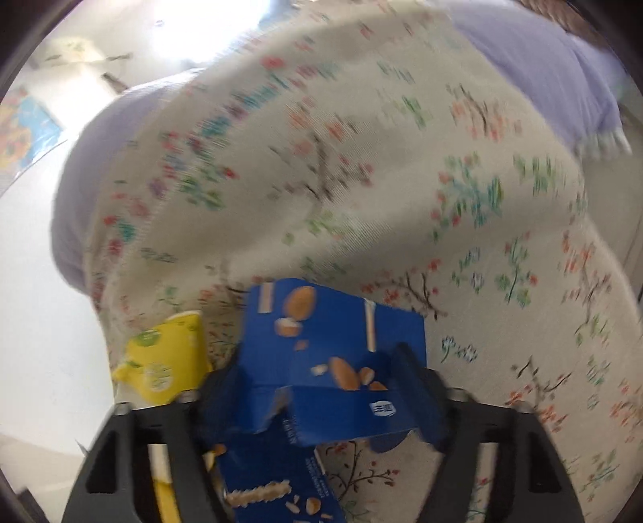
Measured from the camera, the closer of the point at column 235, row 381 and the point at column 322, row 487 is the point at column 235, row 381.
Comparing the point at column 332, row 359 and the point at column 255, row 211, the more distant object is the point at column 255, row 211.
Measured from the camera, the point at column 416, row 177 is 11.4 cm away.
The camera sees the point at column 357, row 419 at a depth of 8.4 cm.
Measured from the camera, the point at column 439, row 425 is 6.1 cm away.
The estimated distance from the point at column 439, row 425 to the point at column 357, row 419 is 3.3 cm.
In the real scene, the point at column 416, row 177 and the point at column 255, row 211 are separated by 8.8 cm, point to point.
